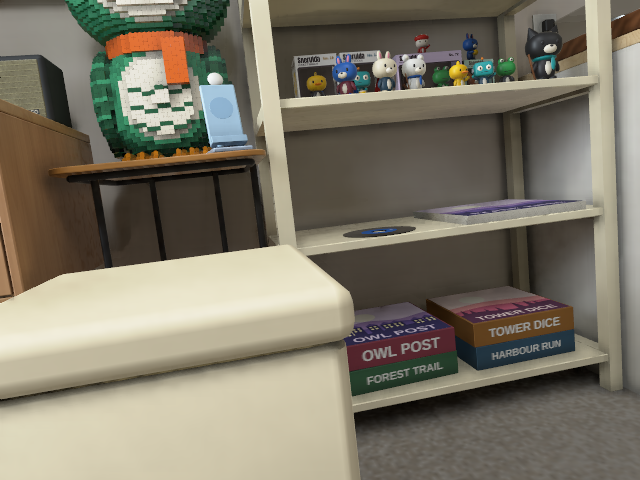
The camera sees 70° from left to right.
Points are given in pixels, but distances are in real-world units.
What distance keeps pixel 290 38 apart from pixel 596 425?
1.250m

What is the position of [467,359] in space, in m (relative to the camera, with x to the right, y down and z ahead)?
(0.379, 0.307, 1.177)

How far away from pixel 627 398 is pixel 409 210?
742 millimetres

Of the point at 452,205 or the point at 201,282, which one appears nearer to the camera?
the point at 201,282

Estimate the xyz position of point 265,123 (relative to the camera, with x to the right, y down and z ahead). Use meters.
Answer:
(-0.111, -0.237, 0.931)

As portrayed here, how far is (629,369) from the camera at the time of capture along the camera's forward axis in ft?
3.779

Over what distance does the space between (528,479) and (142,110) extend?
42.87 inches

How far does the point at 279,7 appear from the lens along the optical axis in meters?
1.154

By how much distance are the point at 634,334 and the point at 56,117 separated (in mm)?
1464

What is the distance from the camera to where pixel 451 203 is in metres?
1.457

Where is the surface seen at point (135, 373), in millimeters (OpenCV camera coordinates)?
(-166, 120, 412)

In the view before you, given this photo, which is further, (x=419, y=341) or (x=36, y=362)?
(x=419, y=341)

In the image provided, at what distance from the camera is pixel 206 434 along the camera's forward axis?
43.3cm

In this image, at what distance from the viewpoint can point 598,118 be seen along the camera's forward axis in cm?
108.4

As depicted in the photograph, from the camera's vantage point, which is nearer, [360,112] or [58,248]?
[58,248]

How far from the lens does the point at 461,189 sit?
145.9 cm

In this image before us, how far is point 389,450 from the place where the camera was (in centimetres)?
101.6

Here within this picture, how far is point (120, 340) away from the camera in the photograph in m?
0.401

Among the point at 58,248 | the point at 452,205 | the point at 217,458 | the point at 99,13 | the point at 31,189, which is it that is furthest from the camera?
the point at 452,205

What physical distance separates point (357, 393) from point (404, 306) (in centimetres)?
34.9

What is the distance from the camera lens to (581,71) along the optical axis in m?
1.178

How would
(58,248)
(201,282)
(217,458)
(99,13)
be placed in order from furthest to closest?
1. (99,13)
2. (58,248)
3. (201,282)
4. (217,458)

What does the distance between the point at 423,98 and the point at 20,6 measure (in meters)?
1.053
